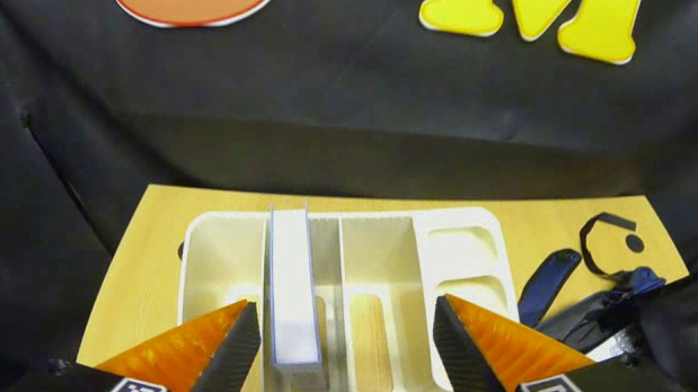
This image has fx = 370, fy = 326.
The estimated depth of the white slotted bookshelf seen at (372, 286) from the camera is 0.511m.
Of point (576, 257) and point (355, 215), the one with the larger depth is point (576, 257).
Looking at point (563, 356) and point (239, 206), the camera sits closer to point (563, 356).
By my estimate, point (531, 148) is 0.521m from the camera.
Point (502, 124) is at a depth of 0.490m.
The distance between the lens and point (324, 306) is 0.472m.
